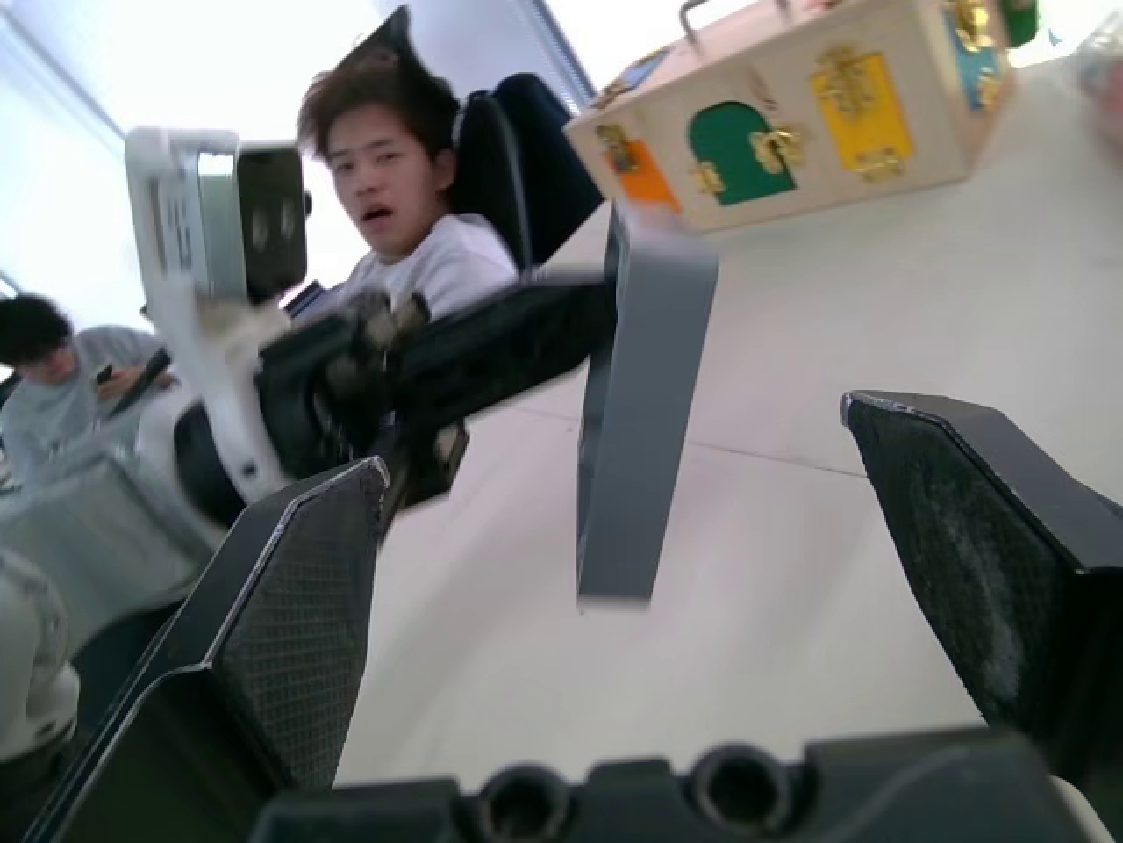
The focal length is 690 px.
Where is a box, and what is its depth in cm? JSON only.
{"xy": [785, 109], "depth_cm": 47.0}
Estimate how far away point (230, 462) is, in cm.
17.4
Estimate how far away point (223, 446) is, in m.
0.172
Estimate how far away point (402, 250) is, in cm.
101.2
